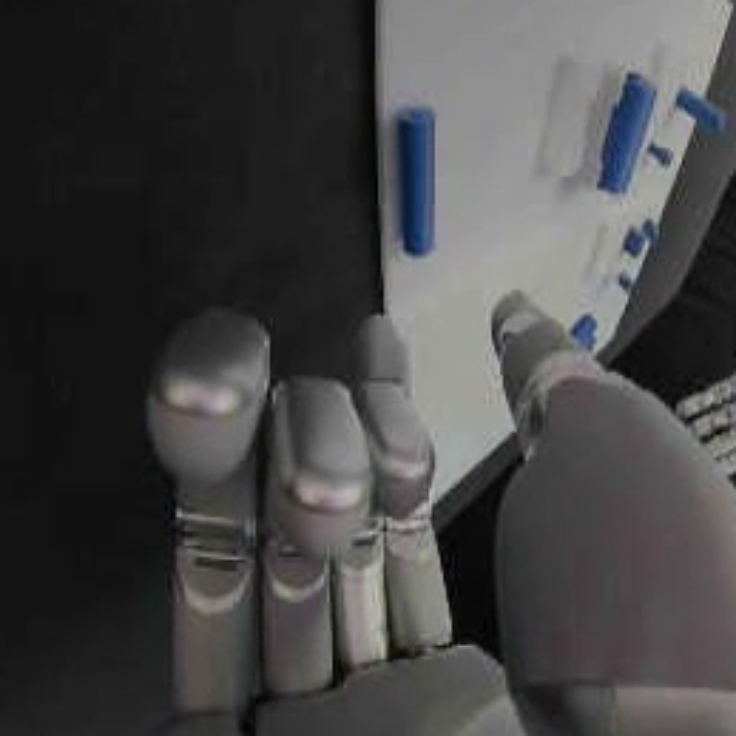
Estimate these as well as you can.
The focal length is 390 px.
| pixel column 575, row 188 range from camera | 23.6 centimeters |
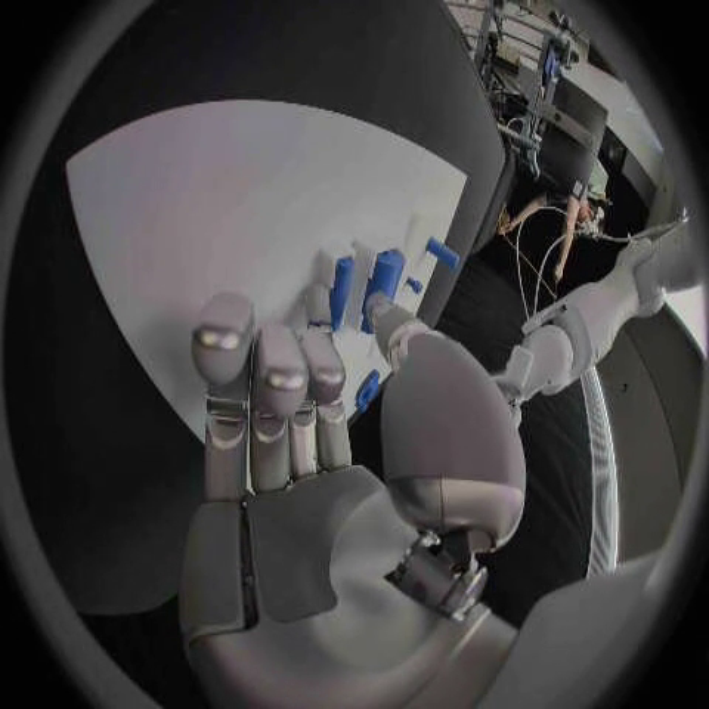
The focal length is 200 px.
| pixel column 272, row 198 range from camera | 8.2 centimeters |
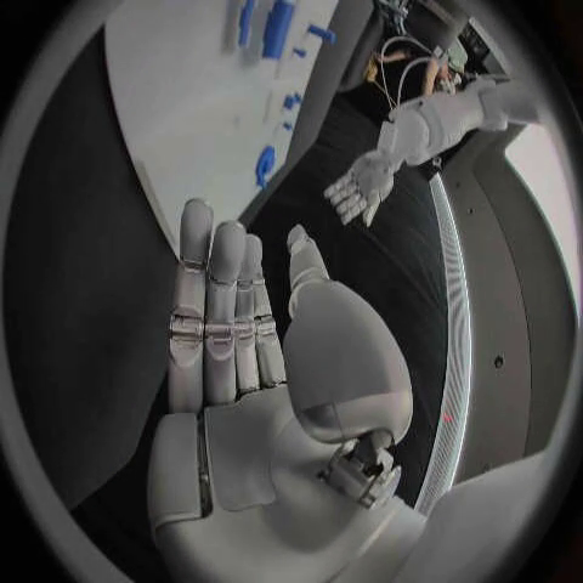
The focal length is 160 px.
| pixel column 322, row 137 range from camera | 136.9 centimeters |
